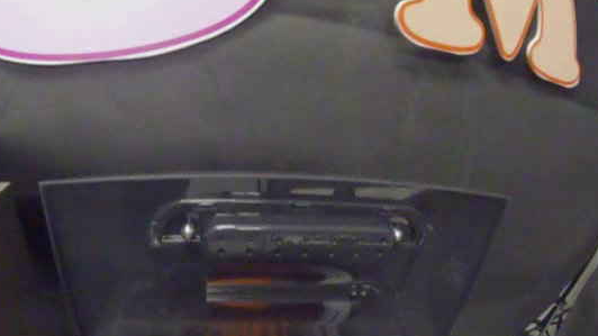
> How far apart are the spot at (128, 76) and the spot at (102, 15) in real space, point to point? Round it.
Approx. 8 cm.
> The spot at (119, 250) — depth? Round it.
Approx. 24 cm.
> Tell which is farther away: the spot at (459, 212) or the spot at (123, 282).
The spot at (459, 212).
